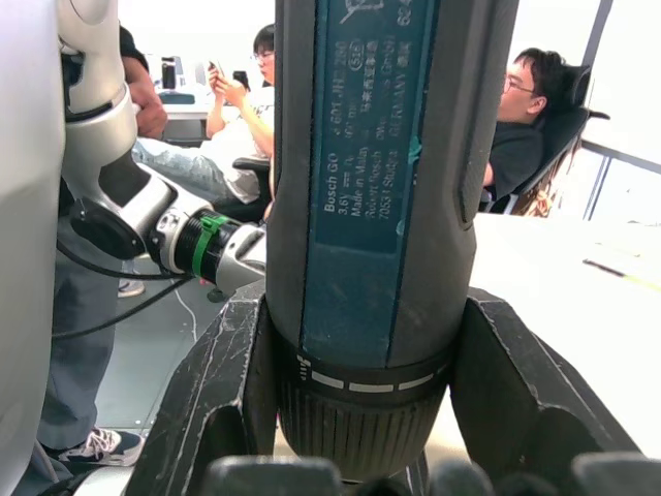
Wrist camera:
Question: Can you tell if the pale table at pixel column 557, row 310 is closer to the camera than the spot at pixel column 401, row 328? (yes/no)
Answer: No.

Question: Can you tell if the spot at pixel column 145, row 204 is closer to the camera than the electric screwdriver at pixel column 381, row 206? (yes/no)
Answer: No.

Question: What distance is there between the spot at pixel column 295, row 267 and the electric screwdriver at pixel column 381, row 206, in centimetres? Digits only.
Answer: 1.7

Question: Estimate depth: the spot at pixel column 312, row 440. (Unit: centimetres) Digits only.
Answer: 8.3

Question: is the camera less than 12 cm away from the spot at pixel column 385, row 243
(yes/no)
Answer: Yes.

